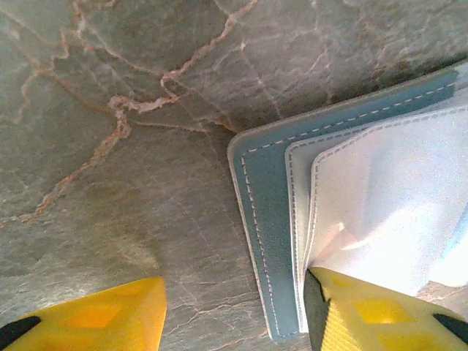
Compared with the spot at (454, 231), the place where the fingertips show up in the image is lower.
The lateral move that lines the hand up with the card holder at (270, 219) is 0.4 in to the right.
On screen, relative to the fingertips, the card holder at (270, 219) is higher.
